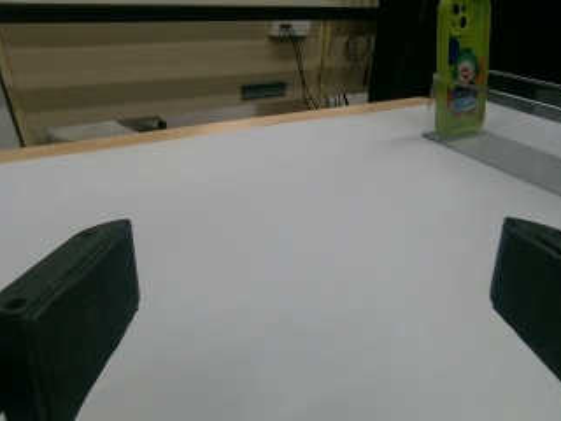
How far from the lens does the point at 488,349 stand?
192 millimetres

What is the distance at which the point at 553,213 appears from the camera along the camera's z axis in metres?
0.32

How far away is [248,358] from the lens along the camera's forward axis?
0.18 meters

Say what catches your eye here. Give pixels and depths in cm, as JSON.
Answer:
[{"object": "case", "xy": [461, 67], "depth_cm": 43.7}]

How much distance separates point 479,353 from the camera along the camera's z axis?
0.621 ft

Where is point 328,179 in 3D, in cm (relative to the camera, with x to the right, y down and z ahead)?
(4.5, -2.8, 35.4)

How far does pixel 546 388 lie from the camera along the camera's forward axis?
0.573ft

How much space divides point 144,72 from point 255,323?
4.425ft

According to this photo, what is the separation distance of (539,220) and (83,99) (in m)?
1.38

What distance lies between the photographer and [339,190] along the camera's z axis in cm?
33.6

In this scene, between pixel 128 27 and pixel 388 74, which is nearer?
pixel 128 27

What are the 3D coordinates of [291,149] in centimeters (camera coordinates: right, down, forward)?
(1.2, -6.6, 41.3)

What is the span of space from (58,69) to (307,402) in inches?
54.51

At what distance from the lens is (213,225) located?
0.28m

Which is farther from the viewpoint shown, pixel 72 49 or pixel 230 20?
pixel 72 49

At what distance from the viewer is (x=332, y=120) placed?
0.51 metres

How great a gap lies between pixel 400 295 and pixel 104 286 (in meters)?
0.18

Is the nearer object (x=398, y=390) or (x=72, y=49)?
(x=398, y=390)
